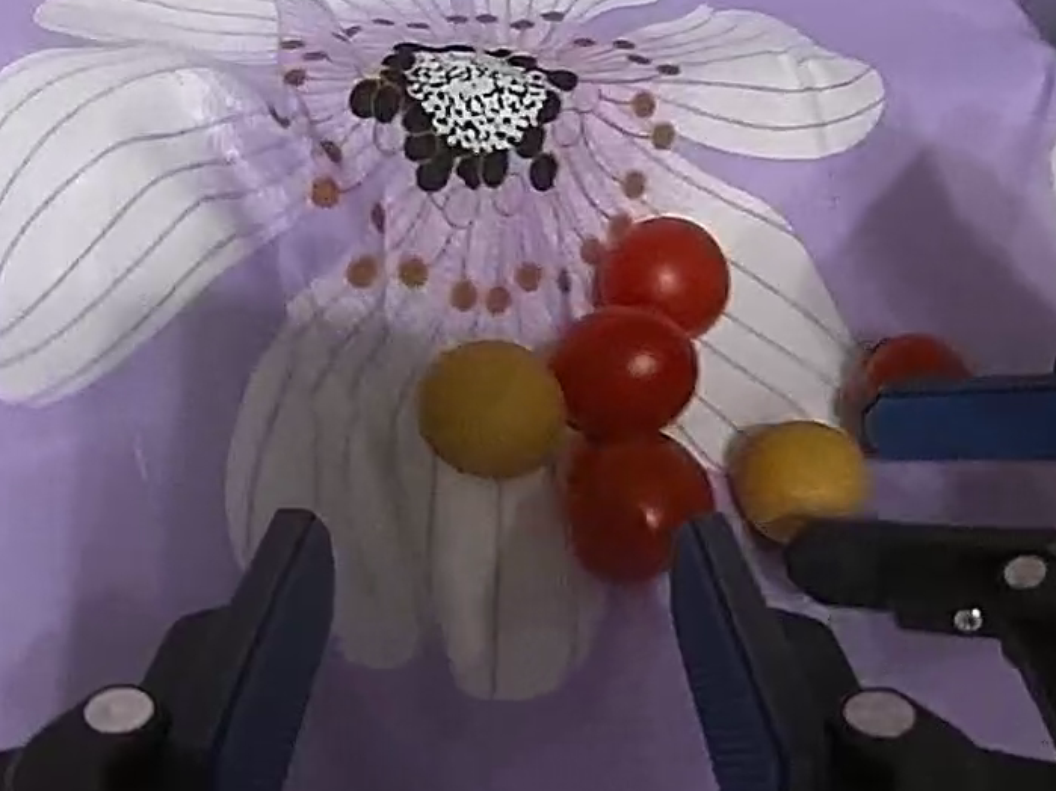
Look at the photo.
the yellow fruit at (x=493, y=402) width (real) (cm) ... 3
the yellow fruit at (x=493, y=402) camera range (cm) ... 17
